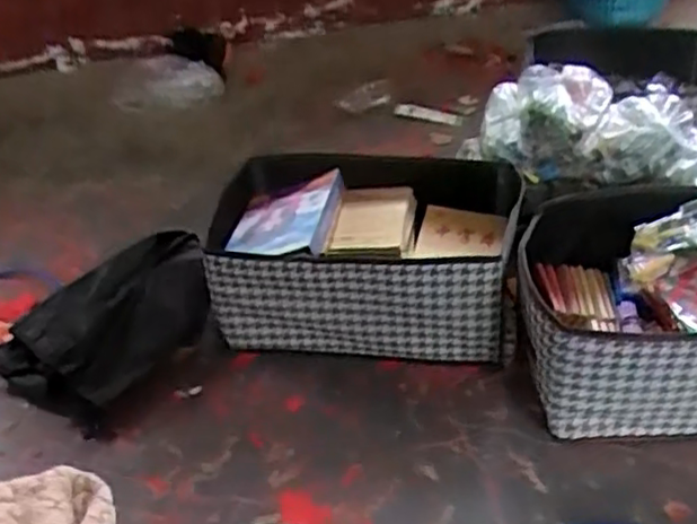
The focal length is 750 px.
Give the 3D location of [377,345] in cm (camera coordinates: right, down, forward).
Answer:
(4.2, 12.0, 108.6)

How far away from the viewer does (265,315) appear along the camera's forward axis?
105.7 cm

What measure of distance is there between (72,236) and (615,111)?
3.511 ft

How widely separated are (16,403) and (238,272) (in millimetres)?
361

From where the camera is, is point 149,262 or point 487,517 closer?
point 487,517

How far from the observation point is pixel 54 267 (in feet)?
4.509

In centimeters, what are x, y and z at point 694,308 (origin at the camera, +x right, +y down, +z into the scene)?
(46.0, 6.2, 99.5)

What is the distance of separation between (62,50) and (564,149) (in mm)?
1221

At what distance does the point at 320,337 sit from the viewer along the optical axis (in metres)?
1.077

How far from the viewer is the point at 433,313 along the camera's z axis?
1045mm

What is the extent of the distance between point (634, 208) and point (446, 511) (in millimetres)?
529

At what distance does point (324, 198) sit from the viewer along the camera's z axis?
4.036 ft

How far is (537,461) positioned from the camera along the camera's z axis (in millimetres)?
937

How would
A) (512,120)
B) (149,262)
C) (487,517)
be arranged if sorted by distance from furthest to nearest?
(512,120)
(149,262)
(487,517)

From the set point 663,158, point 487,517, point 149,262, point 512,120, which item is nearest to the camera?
point 487,517

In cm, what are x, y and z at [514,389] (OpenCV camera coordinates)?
(23.1, 17.6, 103.6)

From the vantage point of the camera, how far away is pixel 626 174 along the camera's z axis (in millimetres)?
1330

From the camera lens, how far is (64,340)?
1026 millimetres

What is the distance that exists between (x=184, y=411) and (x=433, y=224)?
49.4 centimetres

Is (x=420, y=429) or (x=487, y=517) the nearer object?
(x=487, y=517)

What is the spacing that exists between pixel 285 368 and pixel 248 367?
0.054 metres

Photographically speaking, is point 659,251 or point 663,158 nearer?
point 659,251

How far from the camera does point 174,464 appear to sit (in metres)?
0.953
